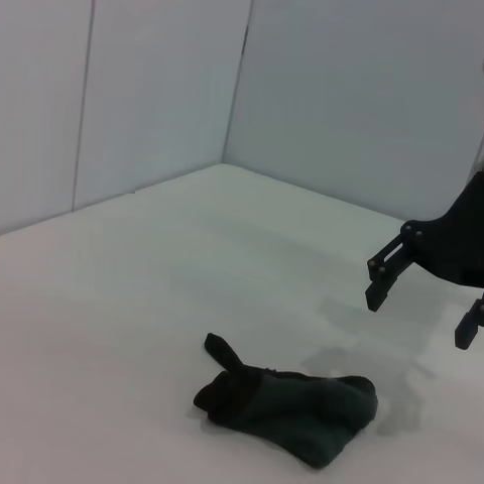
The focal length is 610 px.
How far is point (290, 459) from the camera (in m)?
0.41
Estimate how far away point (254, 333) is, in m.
0.55
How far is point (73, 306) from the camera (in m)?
0.53
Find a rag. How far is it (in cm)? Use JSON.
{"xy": [284, 404], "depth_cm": 43.2}
